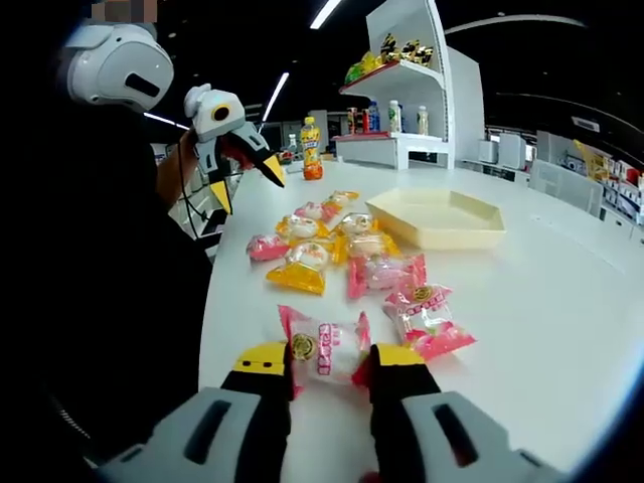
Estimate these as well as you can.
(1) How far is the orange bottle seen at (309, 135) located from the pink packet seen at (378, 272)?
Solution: Roughly 59.3cm in a straight line.
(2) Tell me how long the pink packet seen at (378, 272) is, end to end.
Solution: 6.5cm, roughly.
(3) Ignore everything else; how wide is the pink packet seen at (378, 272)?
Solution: roughly 2.8cm
